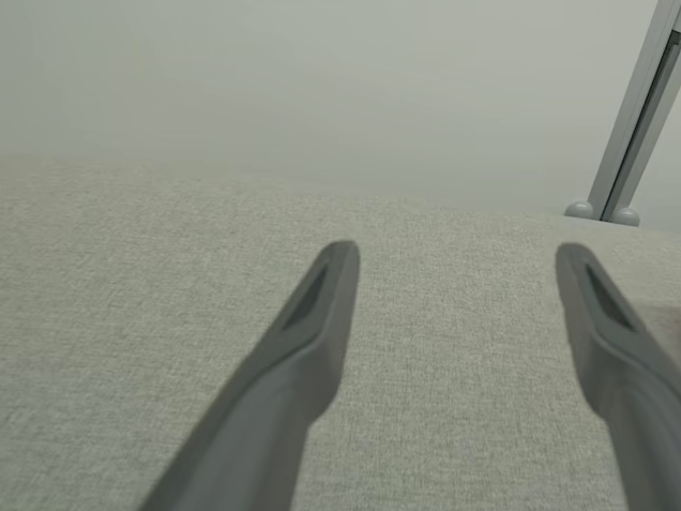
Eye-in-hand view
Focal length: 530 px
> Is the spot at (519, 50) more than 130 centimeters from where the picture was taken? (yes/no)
No.
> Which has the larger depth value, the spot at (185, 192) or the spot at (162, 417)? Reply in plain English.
In this photo, of the spot at (185, 192) and the spot at (162, 417), the more distant one is the spot at (185, 192).
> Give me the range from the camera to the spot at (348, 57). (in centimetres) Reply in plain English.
The distance from the camera to the spot at (348, 57) is 64.6 centimeters.
